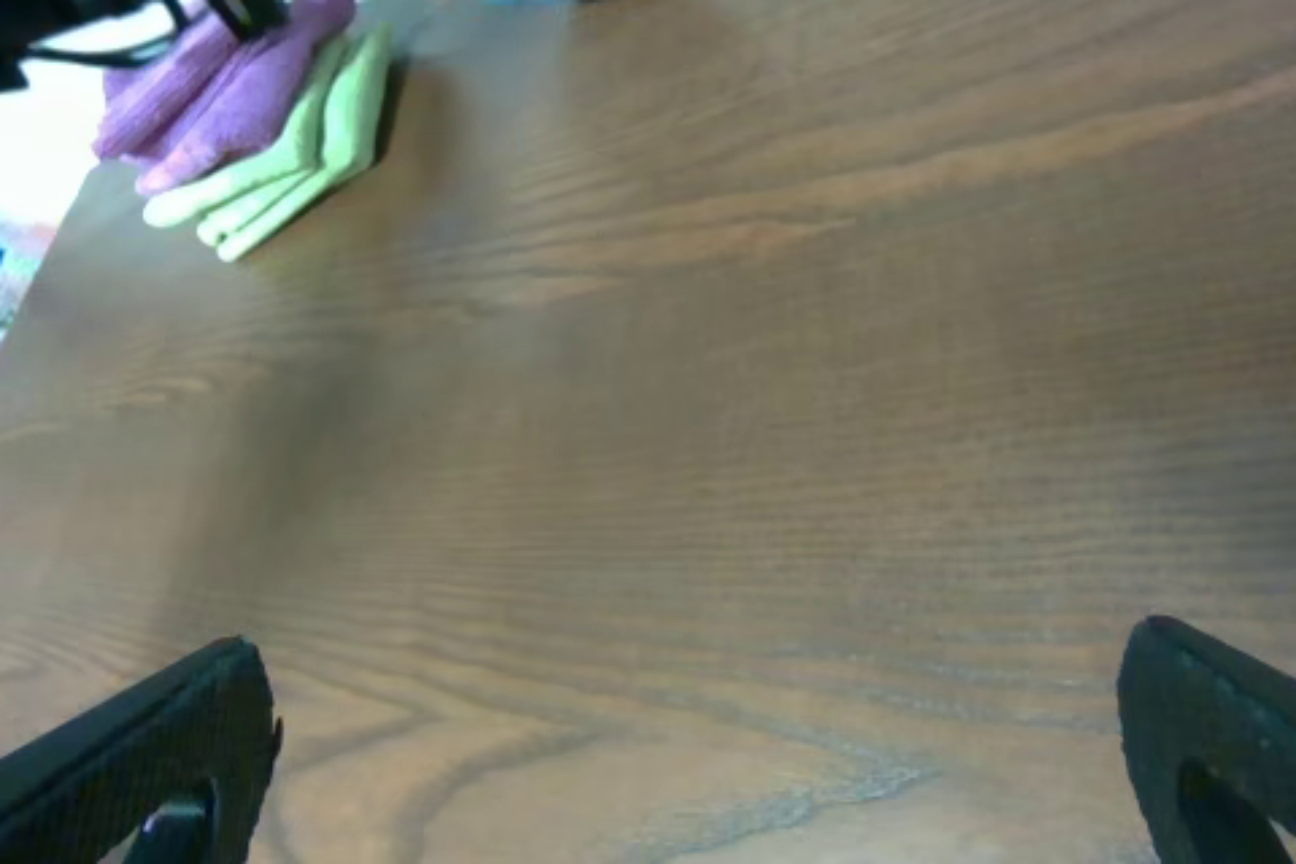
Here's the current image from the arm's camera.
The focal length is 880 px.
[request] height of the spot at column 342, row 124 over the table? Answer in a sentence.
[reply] Relative to the table, the height of the spot at column 342, row 124 is 26mm.
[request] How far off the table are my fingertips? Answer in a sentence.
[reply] The fingertips are 157mm off the table.
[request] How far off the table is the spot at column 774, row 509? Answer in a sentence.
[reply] Relative to the table, the height of the spot at column 774, row 509 is 0mm.
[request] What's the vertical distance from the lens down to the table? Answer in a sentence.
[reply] The lens's height over the table is 240mm.
